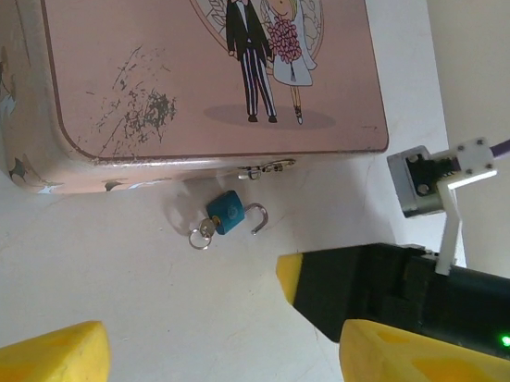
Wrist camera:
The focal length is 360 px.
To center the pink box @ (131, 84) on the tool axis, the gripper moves 36 mm to the left and 51 mm up.
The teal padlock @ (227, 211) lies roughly 170 mm from the fingertips.
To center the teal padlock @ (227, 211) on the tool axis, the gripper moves 3 mm to the right and 50 mm down.
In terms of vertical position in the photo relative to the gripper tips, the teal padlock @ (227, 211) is further up.
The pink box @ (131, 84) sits 98 mm from the gripper's fingertips.
